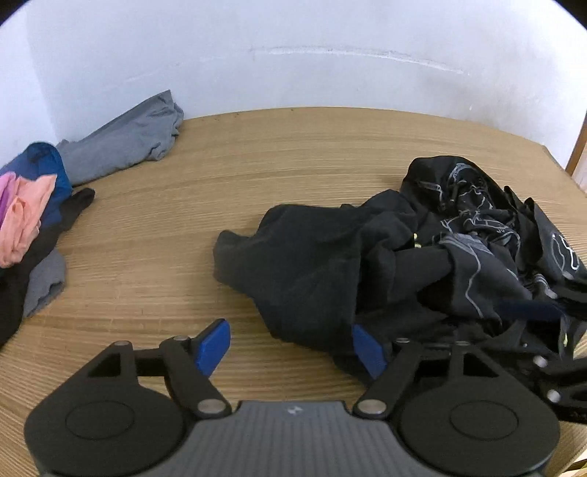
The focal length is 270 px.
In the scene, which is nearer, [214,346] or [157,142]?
[214,346]

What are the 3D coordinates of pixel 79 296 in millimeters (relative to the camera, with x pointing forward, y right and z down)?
(263, -278, 38)

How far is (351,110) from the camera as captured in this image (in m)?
0.62

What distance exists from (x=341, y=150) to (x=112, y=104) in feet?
2.14

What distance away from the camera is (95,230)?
341mm

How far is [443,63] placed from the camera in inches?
21.08

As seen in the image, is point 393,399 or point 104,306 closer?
point 393,399

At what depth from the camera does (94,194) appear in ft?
1.30

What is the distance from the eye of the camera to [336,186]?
0.38m

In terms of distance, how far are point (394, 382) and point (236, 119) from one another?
2.219ft

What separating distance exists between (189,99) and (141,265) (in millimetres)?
534

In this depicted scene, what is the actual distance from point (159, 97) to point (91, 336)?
24.13 inches

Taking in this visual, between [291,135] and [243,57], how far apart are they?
0.923 feet

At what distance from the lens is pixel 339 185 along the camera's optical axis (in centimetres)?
38.2

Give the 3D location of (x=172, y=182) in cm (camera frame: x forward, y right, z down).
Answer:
(40.8, -21.3, -14.0)

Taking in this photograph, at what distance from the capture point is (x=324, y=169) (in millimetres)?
413

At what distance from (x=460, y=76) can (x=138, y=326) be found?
0.94 m

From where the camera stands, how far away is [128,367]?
2.85 inches

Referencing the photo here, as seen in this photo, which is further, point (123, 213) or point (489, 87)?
point (489, 87)

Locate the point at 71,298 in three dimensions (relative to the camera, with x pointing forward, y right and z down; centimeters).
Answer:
(26.0, -29.4, 4.1)

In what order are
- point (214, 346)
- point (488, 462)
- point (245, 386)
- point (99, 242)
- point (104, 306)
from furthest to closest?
point (99, 242), point (104, 306), point (245, 386), point (214, 346), point (488, 462)

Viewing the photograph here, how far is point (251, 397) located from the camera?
0.662 ft

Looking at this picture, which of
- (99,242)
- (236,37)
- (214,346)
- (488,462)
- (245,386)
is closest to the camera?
(488,462)
